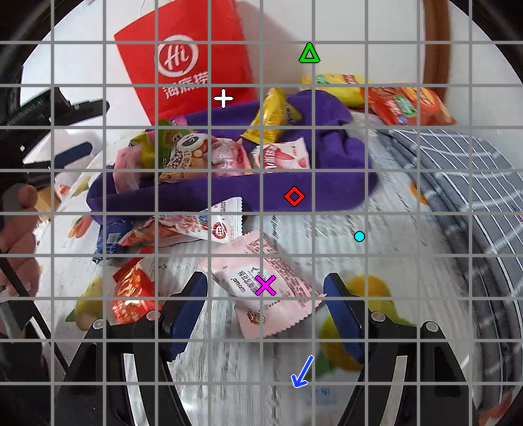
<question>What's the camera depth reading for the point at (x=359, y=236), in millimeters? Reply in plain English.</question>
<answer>Looking through the camera, the point at (x=359, y=236) is about 143 millimetres away.</answer>
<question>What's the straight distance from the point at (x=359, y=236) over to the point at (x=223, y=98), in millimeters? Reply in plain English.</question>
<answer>The distance separating the point at (x=359, y=236) and the point at (x=223, y=98) is roughly 328 millimetres.</answer>
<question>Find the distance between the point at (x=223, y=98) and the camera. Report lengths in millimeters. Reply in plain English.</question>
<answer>The camera is separated from the point at (x=223, y=98) by 311 millimetres.</answer>
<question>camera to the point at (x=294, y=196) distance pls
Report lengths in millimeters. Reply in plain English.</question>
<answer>The point at (x=294, y=196) appears at a camera distance of 154 millimetres.</answer>
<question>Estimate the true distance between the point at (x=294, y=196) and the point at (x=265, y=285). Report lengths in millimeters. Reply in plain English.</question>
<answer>A string stretched from the point at (x=294, y=196) to the point at (x=265, y=285) would measure 75 millimetres.</answer>
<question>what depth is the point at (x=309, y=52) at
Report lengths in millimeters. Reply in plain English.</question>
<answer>The camera sees the point at (x=309, y=52) at a depth of 316 millimetres.</answer>
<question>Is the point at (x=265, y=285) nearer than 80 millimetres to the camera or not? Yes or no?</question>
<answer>no</answer>
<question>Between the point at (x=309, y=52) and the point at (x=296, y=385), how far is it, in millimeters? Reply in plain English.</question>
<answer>The 3D distance between the point at (x=296, y=385) and the point at (x=309, y=52) comes to 524 millimetres.</answer>
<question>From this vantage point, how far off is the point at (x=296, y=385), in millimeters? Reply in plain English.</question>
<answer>The camera is separated from the point at (x=296, y=385) by 85 millimetres.</answer>
